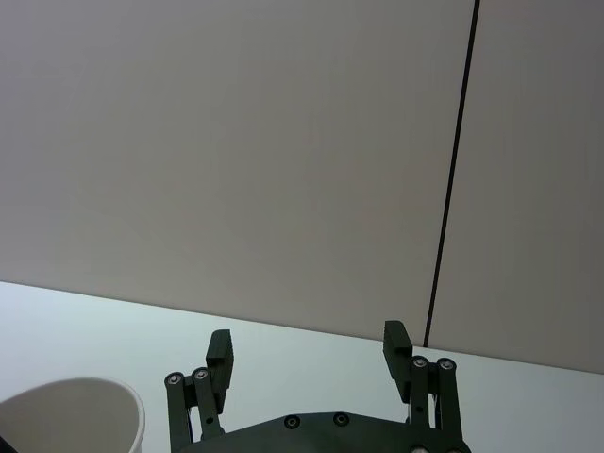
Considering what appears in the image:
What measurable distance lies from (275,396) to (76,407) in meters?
0.232

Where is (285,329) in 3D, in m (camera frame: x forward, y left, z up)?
(0.454, 0.016, -0.126)

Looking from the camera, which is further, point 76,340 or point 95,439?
point 76,340

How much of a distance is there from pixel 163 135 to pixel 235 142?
8.8 cm

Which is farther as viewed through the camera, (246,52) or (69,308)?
(69,308)

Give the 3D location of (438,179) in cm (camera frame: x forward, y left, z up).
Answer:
(35.3, -13.3, 4.5)

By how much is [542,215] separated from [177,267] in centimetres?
40.6

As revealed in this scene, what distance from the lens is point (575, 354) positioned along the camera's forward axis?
14.91 inches

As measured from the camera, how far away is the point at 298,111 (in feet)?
1.202

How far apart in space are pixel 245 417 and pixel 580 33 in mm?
435

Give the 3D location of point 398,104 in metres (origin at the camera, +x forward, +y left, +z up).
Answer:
(0.339, -0.092, 0.112)

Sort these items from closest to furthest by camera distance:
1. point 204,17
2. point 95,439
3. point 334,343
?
point 95,439, point 204,17, point 334,343

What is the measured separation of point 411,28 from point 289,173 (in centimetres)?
17.3

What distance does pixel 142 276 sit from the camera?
49.3cm

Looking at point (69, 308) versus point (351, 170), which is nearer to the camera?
point (351, 170)

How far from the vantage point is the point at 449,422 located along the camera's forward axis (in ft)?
0.380

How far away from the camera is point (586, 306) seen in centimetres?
35.7

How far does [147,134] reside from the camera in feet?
1.381

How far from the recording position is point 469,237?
1.194ft

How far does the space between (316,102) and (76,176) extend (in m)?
0.323

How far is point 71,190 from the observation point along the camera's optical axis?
47.7 cm

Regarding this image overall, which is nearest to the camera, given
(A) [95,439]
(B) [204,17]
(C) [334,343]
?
(A) [95,439]

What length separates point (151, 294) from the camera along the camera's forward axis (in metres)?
0.500
